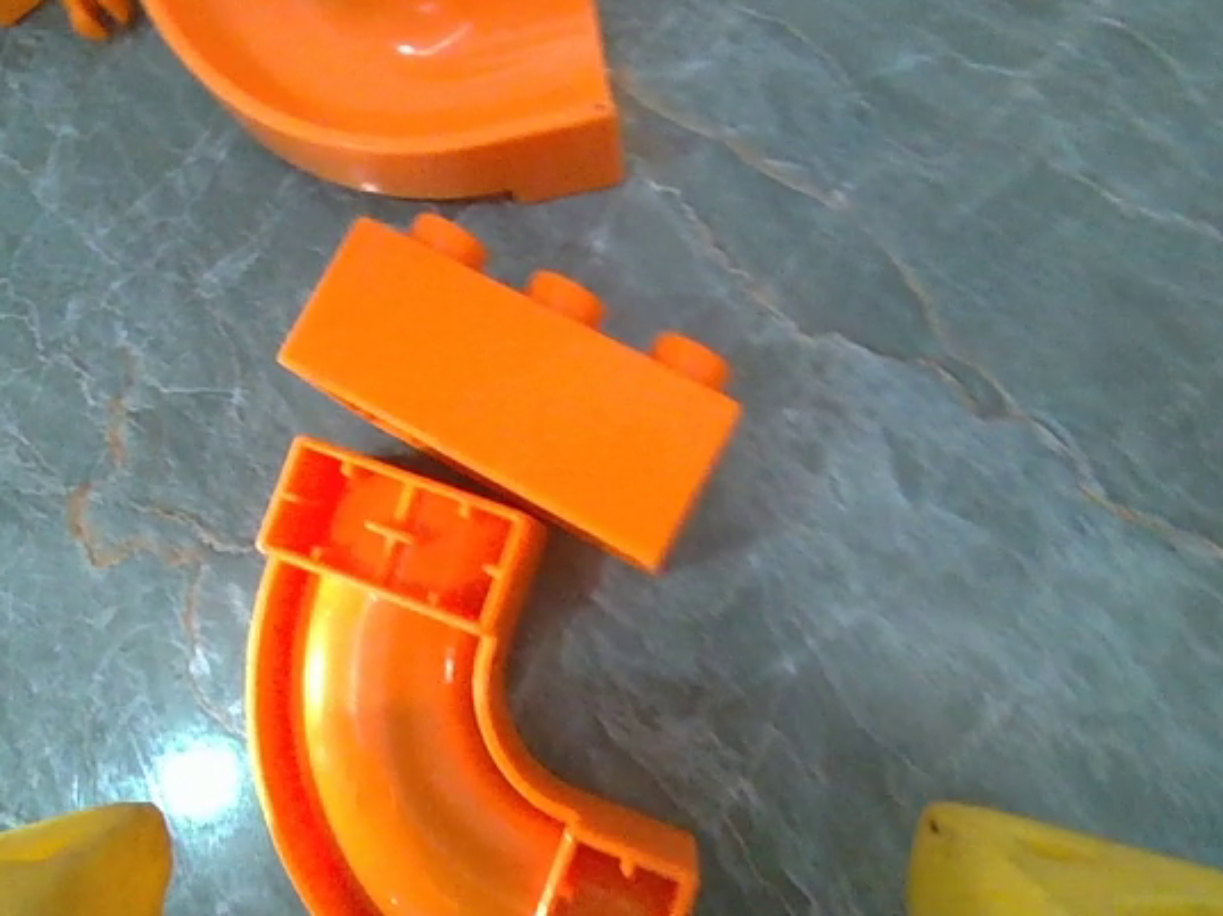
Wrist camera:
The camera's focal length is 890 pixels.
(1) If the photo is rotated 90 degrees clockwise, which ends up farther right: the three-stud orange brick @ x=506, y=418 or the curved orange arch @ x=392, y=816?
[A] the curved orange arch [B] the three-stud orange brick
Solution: B
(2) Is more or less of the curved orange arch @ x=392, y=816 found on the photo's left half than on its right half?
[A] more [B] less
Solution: A
